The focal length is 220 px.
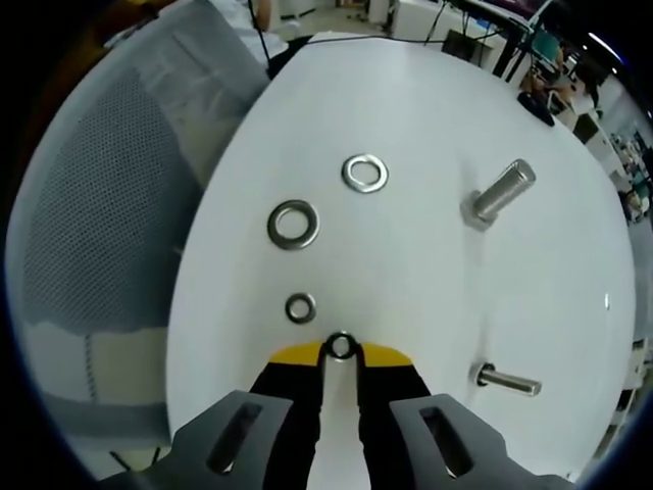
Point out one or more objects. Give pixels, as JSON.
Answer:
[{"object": "mesh chair", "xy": [102, 204]}]

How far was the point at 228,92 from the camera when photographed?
0.170m

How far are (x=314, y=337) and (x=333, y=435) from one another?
0.235 ft

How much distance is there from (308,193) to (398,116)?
123 millimetres

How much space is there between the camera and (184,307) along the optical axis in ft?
0.412

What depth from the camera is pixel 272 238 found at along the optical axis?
139mm

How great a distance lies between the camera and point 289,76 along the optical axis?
0.662 feet

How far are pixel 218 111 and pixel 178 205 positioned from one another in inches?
4.41

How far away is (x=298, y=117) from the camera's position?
17.4 cm

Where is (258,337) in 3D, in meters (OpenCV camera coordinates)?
(-0.047, 0.054, 0.121)

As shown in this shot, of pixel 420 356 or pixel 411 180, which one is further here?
pixel 411 180

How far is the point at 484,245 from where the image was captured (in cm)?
13.7

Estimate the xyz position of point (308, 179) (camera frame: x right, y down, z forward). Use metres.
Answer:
(-0.018, -0.052, 0.153)

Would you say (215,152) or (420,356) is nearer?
(420,356)

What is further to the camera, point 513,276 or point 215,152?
point 215,152

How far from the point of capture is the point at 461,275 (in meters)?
0.131

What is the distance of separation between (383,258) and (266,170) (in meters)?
0.109

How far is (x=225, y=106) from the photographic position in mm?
175
